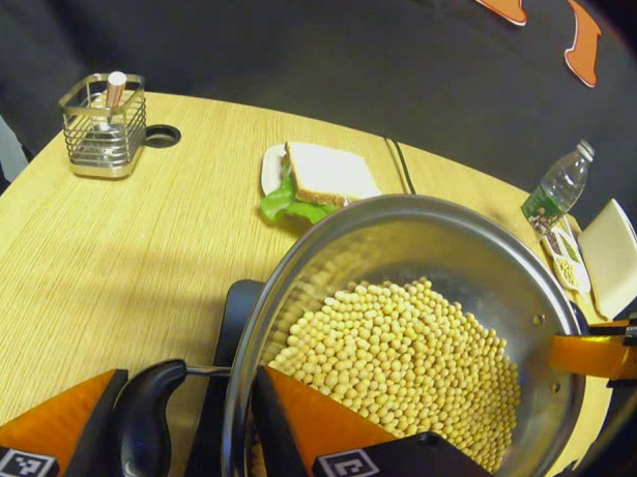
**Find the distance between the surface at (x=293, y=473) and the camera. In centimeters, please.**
7.1 cm

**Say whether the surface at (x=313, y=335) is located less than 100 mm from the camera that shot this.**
No

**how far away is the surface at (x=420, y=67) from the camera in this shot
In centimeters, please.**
49.8 cm

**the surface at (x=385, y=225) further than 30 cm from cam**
No

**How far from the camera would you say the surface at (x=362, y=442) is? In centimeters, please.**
9.0 cm

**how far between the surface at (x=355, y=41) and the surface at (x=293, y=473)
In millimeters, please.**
586 mm

